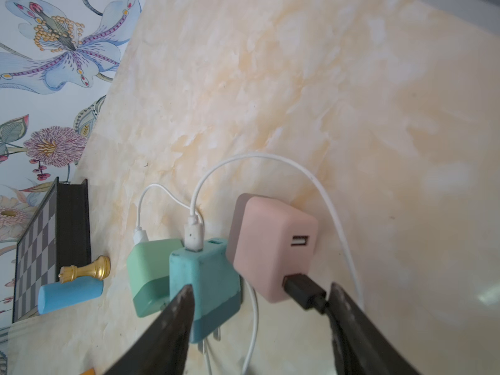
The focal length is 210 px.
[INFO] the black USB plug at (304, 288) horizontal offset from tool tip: 0.7 inches right
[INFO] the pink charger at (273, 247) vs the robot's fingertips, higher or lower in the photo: higher
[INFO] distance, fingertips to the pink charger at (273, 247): 0.9 inches
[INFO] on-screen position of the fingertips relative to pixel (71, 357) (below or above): above
